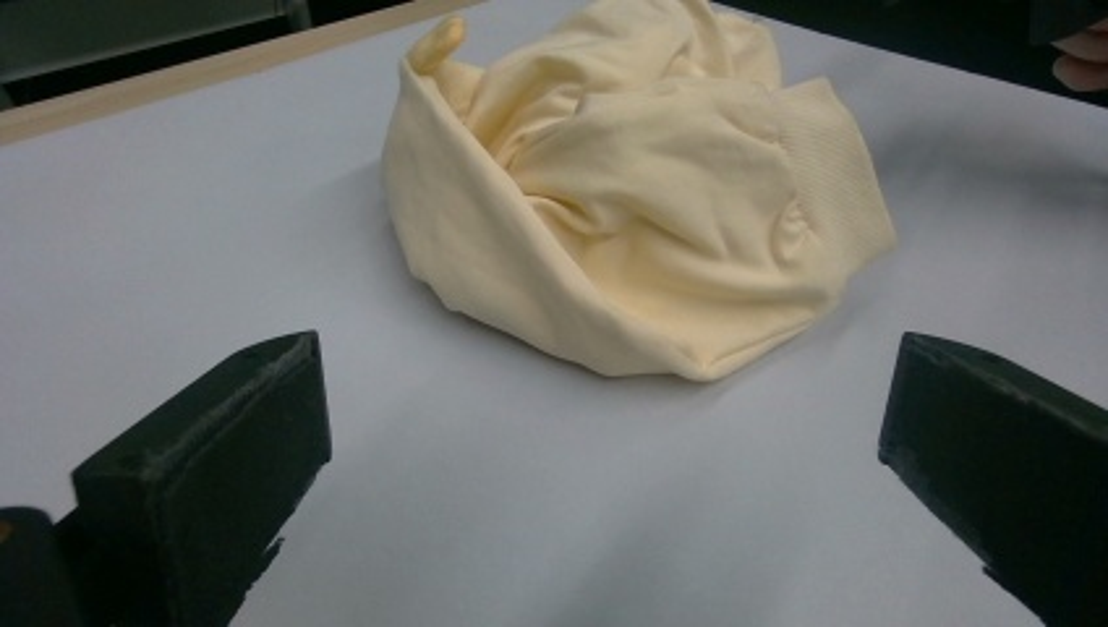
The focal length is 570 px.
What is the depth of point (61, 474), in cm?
17.8
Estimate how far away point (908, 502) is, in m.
0.191
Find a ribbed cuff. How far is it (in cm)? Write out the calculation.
Position in the image: (837, 171)
Edge pixels: (803, 85), (862, 261)
Apparent size = √((862 - 803)² + (261 - 85)²) = 186 px
True size ≈ 7.5 cm
Distance from the camera = focal length · true size / apparent size = 570 · 7.5 / 186 = 23.0 cm
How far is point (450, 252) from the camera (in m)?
0.213
